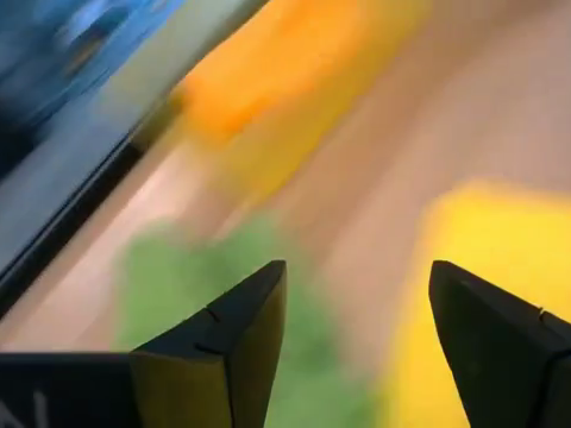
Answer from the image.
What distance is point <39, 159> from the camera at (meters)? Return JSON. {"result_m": 2.300}
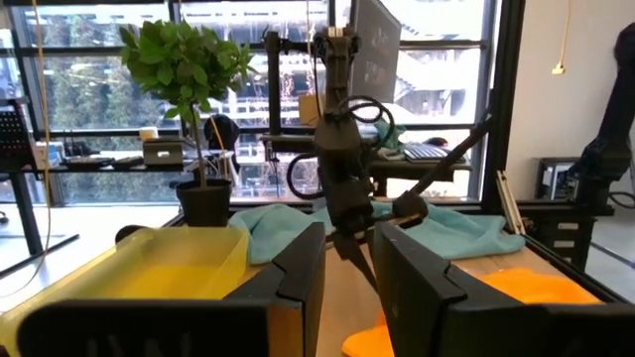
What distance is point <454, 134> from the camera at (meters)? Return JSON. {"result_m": 3.537}
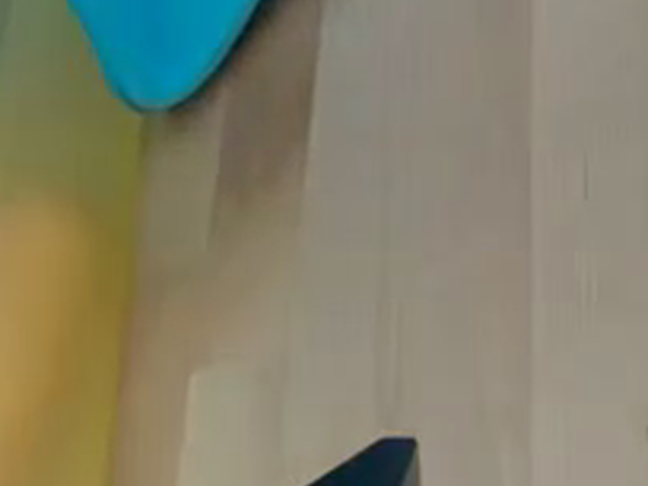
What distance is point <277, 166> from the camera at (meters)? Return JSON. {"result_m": 0.390}
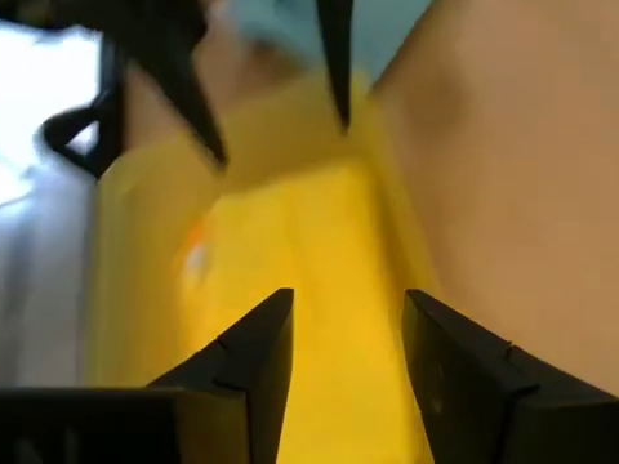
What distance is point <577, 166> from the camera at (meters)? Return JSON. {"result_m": 0.243}
